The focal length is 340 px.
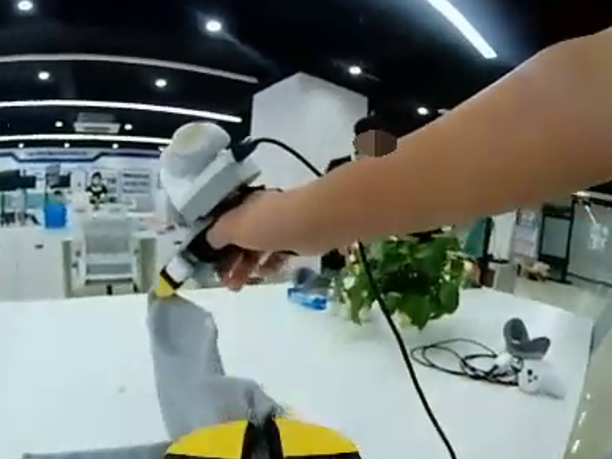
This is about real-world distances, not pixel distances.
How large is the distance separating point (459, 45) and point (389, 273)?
321.2cm

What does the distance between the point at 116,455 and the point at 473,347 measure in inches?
36.27

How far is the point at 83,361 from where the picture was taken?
534 mm

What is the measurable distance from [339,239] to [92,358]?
2.035 ft

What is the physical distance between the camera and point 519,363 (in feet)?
2.33

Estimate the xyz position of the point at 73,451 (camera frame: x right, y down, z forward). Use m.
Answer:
(-0.307, 0.289, 0.292)

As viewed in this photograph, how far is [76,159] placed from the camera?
16.879 ft

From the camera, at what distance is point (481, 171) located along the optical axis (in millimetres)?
162

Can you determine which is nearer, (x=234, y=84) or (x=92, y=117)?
(x=234, y=84)

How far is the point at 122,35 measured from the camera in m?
2.74

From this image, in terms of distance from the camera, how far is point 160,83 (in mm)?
4255

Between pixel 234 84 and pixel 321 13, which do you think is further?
pixel 234 84

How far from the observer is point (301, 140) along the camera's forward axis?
3.60 meters

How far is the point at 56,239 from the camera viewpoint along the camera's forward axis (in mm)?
2083

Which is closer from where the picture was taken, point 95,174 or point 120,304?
point 120,304

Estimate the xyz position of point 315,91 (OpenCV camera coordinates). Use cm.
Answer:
(13.3, -161.6, 368.6)

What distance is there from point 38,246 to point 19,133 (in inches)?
185.04
